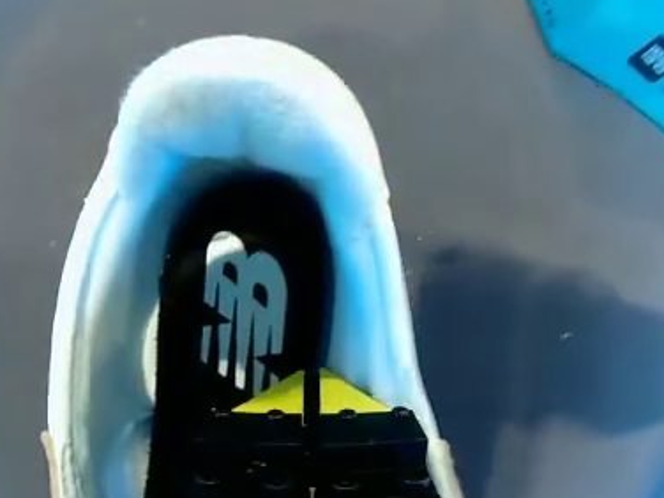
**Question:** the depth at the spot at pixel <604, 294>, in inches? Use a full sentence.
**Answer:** The depth of the spot at pixel <604, 294> is 8.5 in.

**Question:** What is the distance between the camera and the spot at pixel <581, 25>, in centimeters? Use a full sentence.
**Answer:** The spot at pixel <581, 25> sits 22.0 cm from the camera.

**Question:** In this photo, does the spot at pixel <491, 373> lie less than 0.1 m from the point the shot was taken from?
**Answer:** Nope

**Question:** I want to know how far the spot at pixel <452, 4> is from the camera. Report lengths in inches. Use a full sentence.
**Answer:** The z-distance from the camera to the spot at pixel <452, 4> is 9.4 in.

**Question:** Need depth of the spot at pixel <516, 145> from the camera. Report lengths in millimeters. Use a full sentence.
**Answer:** The spot at pixel <516, 145> lies at roughly 218 mm from the camera.

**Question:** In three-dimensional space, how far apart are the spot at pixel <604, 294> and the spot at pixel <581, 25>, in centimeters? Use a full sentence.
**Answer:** Between the spot at pixel <604, 294> and the spot at pixel <581, 25>, the distance is 22.1 cm.

